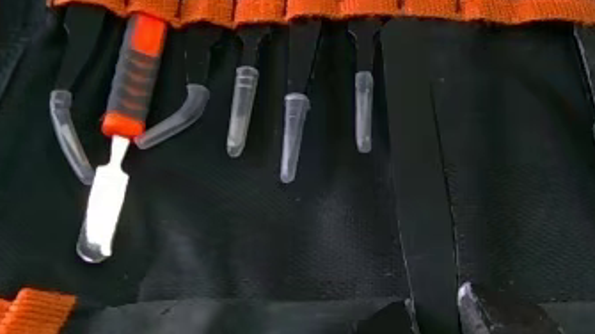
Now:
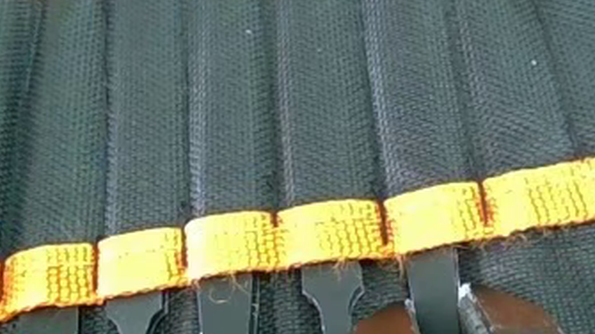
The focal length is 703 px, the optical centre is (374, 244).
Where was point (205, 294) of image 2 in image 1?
[294, 26]
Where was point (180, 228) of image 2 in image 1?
out of view
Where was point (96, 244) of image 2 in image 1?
out of view
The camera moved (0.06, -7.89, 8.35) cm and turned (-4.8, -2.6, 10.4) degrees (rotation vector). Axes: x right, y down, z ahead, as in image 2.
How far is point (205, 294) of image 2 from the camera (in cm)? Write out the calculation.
Same point in image 1: (294, 26)
Lens distortion: small
With the camera's turn undone = (294, 26) rotated by (4.8, 2.6, -10.4) degrees = (280, -23)
Disparity in y = -23 - 294 = -317 px
Pixels from centre = -23 - 244 = -267 px
Depth = (focal length * move down - pixels from centre * move ahead) / disparity = (703 * (-7.89) - (-267) * 8.35) / (-317) = (-5546.67 - (-2229.45)) / (-317) = -3317.22 / (-317) = 10.5 cm
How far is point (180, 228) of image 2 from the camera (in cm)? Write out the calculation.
Same point in image 1: out of view, so can't triangulate
Depth ≈ 11.2 cm
